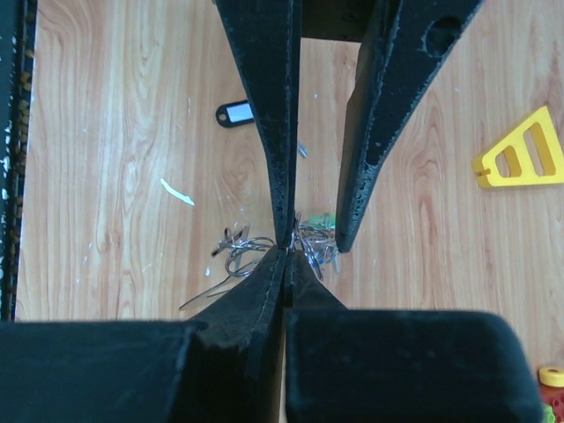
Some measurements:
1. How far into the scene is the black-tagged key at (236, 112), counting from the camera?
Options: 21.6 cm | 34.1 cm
34.1 cm
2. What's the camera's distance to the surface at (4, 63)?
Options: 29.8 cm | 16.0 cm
29.8 cm
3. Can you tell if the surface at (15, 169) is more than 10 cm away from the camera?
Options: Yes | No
Yes
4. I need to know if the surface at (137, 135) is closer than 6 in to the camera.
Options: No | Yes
No
